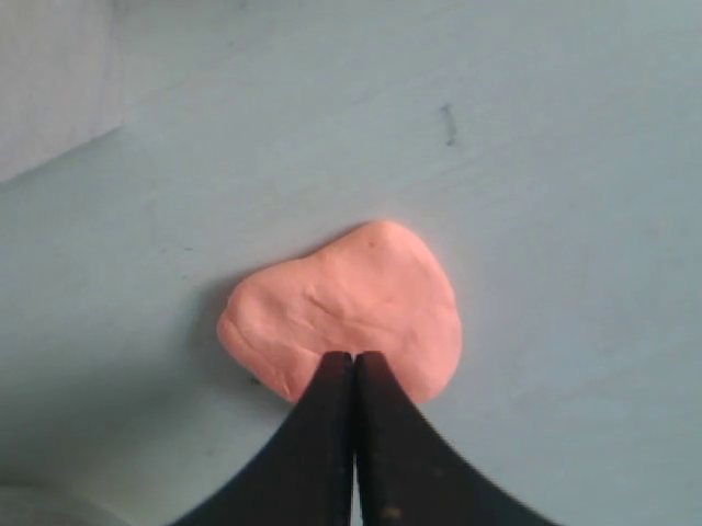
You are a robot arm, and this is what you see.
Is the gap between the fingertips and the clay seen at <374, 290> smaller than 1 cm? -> No
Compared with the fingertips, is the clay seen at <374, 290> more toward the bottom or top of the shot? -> Top
